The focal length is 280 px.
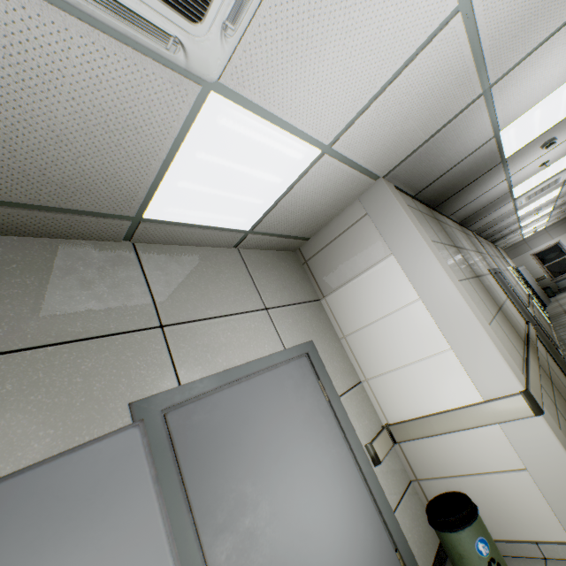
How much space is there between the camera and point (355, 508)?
216cm

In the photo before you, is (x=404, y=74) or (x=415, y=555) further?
(x=415, y=555)

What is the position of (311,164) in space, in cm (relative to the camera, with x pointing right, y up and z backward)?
(22, 91, -218)

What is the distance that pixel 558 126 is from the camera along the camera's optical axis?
351 centimetres

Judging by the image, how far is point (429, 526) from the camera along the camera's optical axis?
2605mm

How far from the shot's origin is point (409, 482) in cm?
274

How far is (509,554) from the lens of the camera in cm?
227

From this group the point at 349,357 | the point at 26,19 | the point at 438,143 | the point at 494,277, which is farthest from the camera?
the point at 494,277

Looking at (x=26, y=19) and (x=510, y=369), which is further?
(x=510, y=369)

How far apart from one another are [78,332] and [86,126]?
105cm

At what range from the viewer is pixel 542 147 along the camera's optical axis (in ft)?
12.5

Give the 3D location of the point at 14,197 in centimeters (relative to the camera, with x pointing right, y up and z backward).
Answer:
(-134, 43, -141)

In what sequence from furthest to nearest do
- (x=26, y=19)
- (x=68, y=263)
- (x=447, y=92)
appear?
(x=447, y=92)
(x=68, y=263)
(x=26, y=19)

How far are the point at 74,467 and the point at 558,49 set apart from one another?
3.97 m

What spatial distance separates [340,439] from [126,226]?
93.0 inches

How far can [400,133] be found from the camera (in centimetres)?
228

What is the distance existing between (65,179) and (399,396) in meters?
3.11

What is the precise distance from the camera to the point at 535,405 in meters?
2.11

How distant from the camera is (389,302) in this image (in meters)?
2.82

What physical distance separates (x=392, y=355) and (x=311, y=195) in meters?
1.75

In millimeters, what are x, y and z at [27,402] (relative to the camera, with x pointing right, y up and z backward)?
(-1176, -552, -1305)

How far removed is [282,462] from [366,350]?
4.82 feet

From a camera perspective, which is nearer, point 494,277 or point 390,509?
point 390,509
